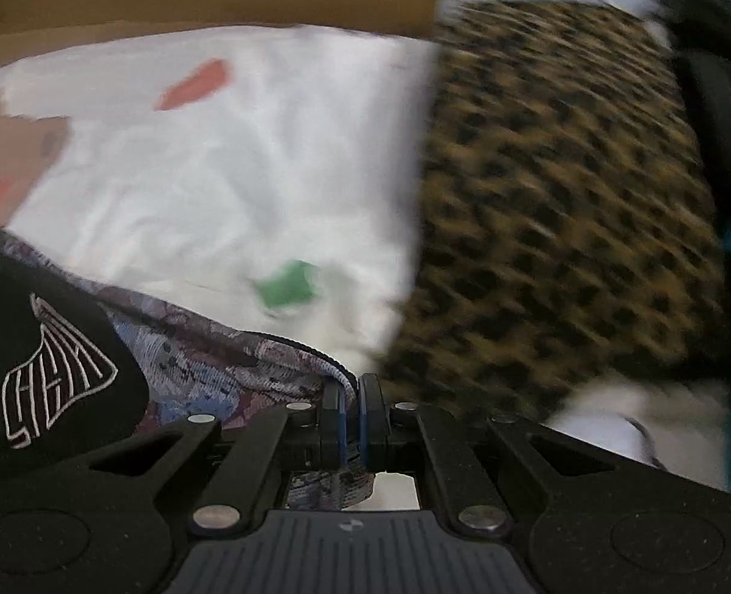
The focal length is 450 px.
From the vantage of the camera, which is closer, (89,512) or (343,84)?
(89,512)

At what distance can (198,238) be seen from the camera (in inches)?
11.67

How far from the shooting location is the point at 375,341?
257 mm

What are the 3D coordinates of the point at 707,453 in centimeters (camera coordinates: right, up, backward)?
(21.6, -10.1, -21.3)

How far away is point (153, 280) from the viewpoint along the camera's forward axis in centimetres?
28.3

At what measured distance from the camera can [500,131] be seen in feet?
0.774

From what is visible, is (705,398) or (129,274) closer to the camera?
(705,398)

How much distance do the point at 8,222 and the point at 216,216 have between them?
0.213 m

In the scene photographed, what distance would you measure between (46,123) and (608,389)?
0.542 m

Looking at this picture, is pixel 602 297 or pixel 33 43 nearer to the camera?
pixel 602 297

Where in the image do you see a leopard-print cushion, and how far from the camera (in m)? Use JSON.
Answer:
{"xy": [559, 195], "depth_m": 0.225}

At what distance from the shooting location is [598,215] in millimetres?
222

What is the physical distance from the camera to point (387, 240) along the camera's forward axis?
27.8 cm

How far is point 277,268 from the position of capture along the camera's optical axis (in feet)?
0.918

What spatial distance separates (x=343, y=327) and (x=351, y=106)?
0.189 m

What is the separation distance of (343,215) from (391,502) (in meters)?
0.179

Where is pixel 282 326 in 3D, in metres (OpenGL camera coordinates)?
(-0.048, -0.017, -0.262)

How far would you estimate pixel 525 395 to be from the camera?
0.211m

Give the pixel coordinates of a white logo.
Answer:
(53,377)
